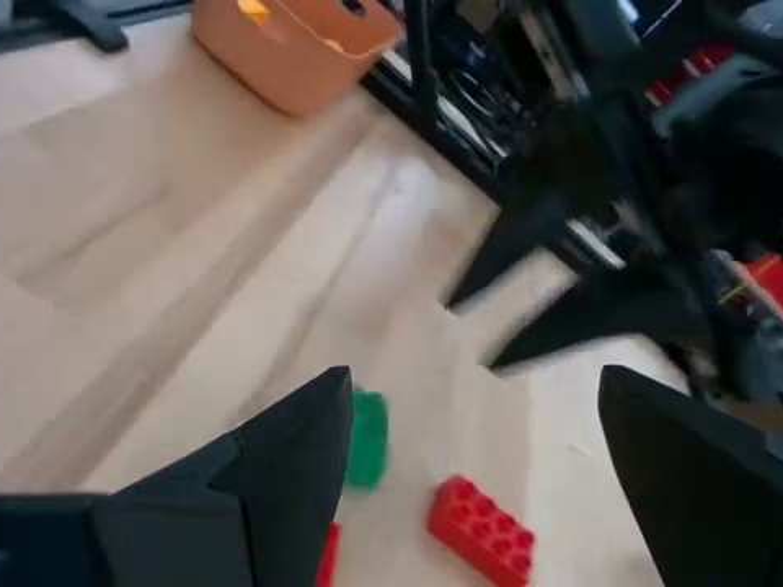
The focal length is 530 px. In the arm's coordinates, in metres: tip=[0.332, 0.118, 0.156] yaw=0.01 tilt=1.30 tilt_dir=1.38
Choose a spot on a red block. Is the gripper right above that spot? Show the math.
Red block: at (480, 532)
Going straight down, the gripper lands: below the image
Error right in the image ≈ 0.135 m
Error up in the image ≈ 0.069 m
Image right, in the arm's axes = (cos(yaw), sin(yaw)) = (cos(0.01), sin(0.01)) = (1.000, 0.010)
Image up, in the arm's axes = (-sin(yaw), cos(yaw)) = (-0.010, 1.000)
Move = error right × image right + error up × image up = 0.135 × (1.000, 0.010) + 0.069 × (-0.010, 1.000) = (0.134, 0.070) m
New position = tip + move = (0.332, 0.118) + (0.134, 0.070) = (0.466, 0.188) m
Distance to move = √(0.134² + 0.070²) = 0.151 m
Lined up (within 0.02 m)? 0.151 ≥ 0.02, so no
